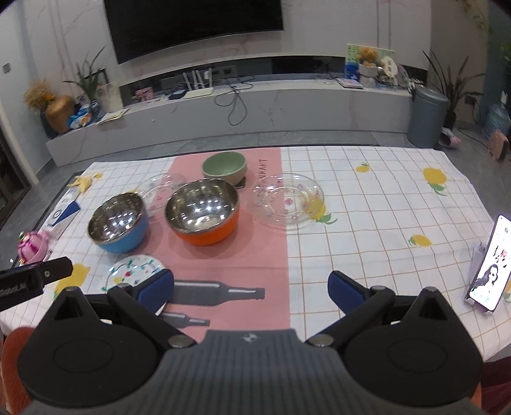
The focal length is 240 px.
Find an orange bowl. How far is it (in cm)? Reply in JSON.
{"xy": [204, 214], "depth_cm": 42.7}
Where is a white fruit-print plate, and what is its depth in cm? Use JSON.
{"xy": [134, 268], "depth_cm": 38.8}
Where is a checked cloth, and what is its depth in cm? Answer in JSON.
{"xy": [383, 223], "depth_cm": 40.4}
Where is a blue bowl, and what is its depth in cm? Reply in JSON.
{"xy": [118, 223], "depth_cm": 42.7}
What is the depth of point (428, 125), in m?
1.180
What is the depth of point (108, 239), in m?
0.404
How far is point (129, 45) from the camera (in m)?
1.238
